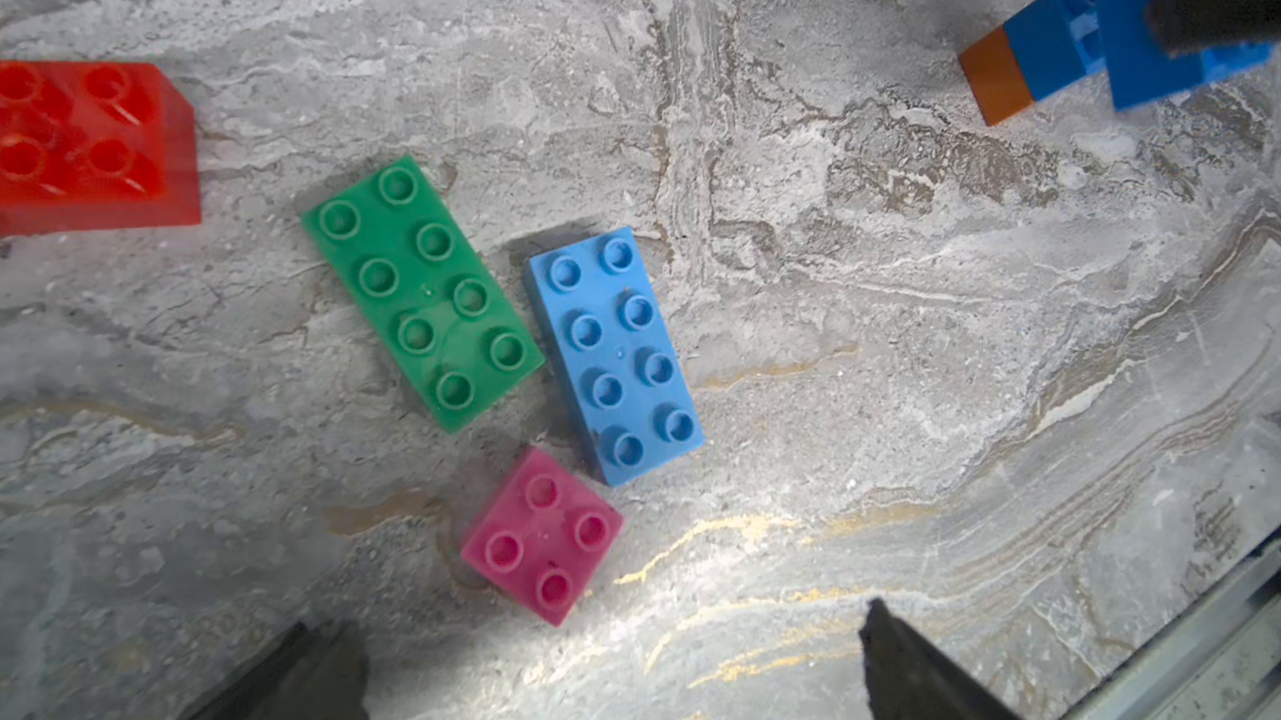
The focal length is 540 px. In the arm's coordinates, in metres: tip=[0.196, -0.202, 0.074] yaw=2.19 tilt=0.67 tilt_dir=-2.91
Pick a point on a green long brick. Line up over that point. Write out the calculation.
Green long brick: pixel (426, 294)
Where the gripper would land: (568, 586)
Gap right in the picture ≈ -0.037 m
Gap up in the picture ≈ 0.069 m
Picture right, in the arm's axes = (cos(yaw), sin(yaw)) = (cos(2.19), sin(2.19)) = (-0.580, 0.814)
Picture up, in the arm's axes = (-sin(yaw), cos(yaw)) = (-0.814, -0.580)
Move = gap right × picture right + gap up × picture up = -0.037 × (-0.580, 0.814) + 0.069 × (-0.814, -0.580) = (-0.035, -0.070) m
New position = tip + move = (0.196, -0.202) + (-0.035, -0.070) = (0.161, -0.272) m
Distance to move = √((-0.035)² + (-0.070)²) = 0.078 m
Lined up before the move (within 0.02 m)? 0.078 ≥ 0.02, so no
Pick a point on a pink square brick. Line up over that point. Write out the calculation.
Pink square brick: pixel (541, 537)
Where the gripper would land: (568, 586)
Gap right in the picture ≈ -0.006 m
Gap up in the picture ≈ 0.012 m
Picture right, in the arm's axes = (cos(yaw), sin(yaw)) = (cos(2.19), sin(2.19)) = (-0.580, 0.814)
Picture up, in the arm's axes = (-sin(yaw), cos(yaw)) = (-0.814, -0.580)
Move = gap right × picture right + gap up × picture up = -0.006 × (-0.580, 0.814) + 0.012 × (-0.814, -0.580) = (-0.006, -0.012) m
New position = tip + move = (0.196, -0.202) + (-0.006, -0.012) = (0.190, -0.214) m
Distance to move = √((-0.006)² + (-0.012)²) = 0.013 m
Lined up before the move (within 0.02 m)? 0.013 < 0.02, so yes
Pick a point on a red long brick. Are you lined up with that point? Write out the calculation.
Red long brick: pixel (17, 143)
Where the gripper would land: (568, 586)
Gap right in the picture ≈ -0.121 m
Gap up in the picture ≈ 0.095 m
Picture right, in the arm's axes = (cos(yaw), sin(yaw)) = (cos(2.19), sin(2.19)) = (-0.580, 0.814)
Picture up, in the arm's axes = (-sin(yaw), cos(yaw)) = (-0.814, -0.580)
Move = gap right × picture right + gap up × picture up = -0.121 × (-0.580, 0.814) + 0.095 × (-0.814, -0.580) = (-0.007, -0.154) m
New position = tip + move = (0.196, -0.202) + (-0.007, -0.154) = (0.189, -0.356) m
Distance to move = √((-0.007)² + (-0.154)²) = 0.154 m
Lined up (within 0.02 m)? 0.154 ≥ 0.02, so no
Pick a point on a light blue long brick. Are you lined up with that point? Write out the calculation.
Light blue long brick: pixel (616, 354)
Where the gripper would land: (568, 586)
Gap right in the picture ≈ 0.014 m
Gap up in the picture ≈ 0.056 m
Picture right, in the arm's axes = (cos(yaw), sin(yaw)) = (cos(2.19), sin(2.19)) = (-0.580, 0.814)
Picture up, in the arm's axes = (-sin(yaw), cos(yaw)) = (-0.814, -0.580)
Move = gap right × picture right + gap up × picture up = 0.014 × (-0.580, 0.814) + 0.056 × (-0.814, -0.580) = (-0.054, -0.021) m
New position = tip + move = (0.196, -0.202) + (-0.054, -0.021) = (0.142, -0.223) m
Distance to move = √((-0.054)² + (-0.021)²) = 0.058 m
Lined up (within 0.02 m)? 0.058 ≥ 0.02, so no
